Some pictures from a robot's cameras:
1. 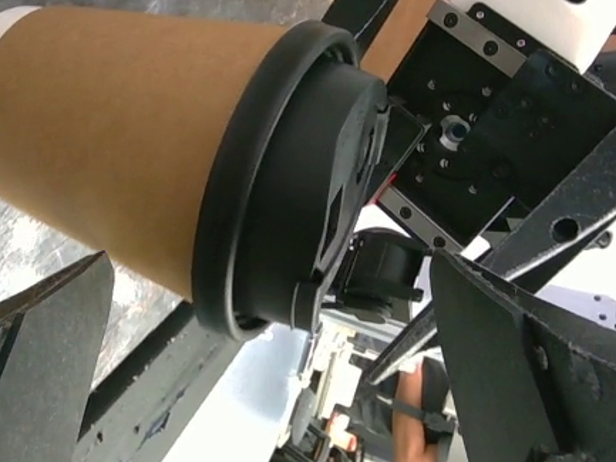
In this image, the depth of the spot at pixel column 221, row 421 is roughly 58.0 cm.
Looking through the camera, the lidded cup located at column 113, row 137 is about 12.6 cm away.
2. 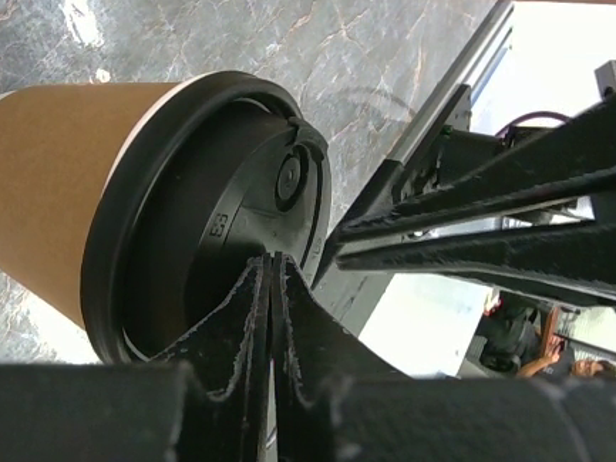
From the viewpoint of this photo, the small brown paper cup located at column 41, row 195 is 12.8 cm away.
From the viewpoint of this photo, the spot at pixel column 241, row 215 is 12.6 cm away.
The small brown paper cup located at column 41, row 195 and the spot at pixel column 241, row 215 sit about 4.8 cm from each other.
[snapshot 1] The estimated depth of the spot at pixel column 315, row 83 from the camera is 12.8 cm.
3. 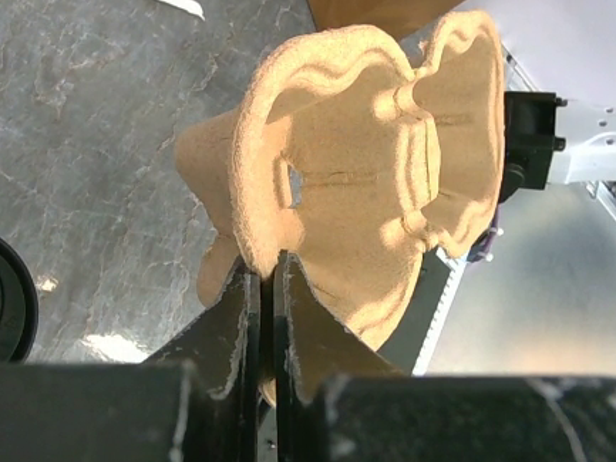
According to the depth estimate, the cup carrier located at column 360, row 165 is 19.6 cm from the camera.
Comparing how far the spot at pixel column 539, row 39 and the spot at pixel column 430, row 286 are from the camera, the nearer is the spot at pixel column 430, row 286.
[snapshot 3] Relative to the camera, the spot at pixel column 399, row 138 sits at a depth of 19.0 cm.
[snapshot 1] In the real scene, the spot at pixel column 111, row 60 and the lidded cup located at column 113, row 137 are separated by 2.2 cm, point to point.
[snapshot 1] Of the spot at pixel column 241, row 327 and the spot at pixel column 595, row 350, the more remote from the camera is the spot at pixel column 241, row 327.
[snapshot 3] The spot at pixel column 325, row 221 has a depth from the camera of 20.3 cm.
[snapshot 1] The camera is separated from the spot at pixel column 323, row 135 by 12.1 cm.
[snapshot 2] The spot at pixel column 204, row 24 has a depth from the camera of 25.3 cm.
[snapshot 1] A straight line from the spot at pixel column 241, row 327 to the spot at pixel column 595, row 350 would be 8.1 cm long.
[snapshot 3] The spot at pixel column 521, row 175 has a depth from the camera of 49.9 cm.
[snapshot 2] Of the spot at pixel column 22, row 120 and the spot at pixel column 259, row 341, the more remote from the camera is the spot at pixel column 22, row 120.
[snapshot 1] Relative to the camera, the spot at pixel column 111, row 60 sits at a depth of 13.3 cm.
